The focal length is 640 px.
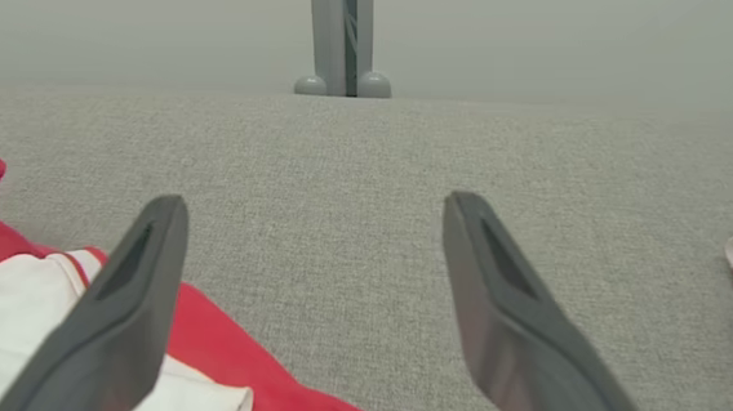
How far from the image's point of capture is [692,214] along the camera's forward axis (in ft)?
1.067

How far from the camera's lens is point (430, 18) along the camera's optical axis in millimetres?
677

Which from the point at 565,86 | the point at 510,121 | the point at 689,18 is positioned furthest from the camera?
the point at 565,86

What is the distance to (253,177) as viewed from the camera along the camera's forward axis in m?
0.339

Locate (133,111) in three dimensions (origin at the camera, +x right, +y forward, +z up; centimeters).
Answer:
(-15.4, 40.5, 6.2)

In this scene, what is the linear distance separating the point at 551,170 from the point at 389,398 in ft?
0.573

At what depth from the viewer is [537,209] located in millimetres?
324

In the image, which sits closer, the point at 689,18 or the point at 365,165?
the point at 365,165

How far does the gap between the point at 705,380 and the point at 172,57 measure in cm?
63.3

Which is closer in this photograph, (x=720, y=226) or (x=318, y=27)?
(x=720, y=226)

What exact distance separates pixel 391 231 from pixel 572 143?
0.138 meters

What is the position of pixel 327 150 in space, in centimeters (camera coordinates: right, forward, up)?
(-2.4, 36.8, 3.2)

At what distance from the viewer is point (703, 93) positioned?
2.289ft

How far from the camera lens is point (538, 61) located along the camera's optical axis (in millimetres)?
694

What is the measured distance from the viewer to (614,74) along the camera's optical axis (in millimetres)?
696

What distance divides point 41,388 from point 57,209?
0.270m

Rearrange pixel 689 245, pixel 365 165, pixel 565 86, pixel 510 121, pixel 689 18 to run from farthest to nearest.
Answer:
pixel 565 86
pixel 689 18
pixel 510 121
pixel 365 165
pixel 689 245

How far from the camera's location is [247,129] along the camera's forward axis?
385 millimetres

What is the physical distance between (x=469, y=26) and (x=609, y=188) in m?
0.383

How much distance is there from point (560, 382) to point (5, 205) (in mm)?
316

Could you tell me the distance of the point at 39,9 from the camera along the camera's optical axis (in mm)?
692

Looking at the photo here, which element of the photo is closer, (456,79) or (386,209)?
(386,209)

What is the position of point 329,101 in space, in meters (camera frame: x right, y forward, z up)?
(-0.026, 0.425, 0.071)
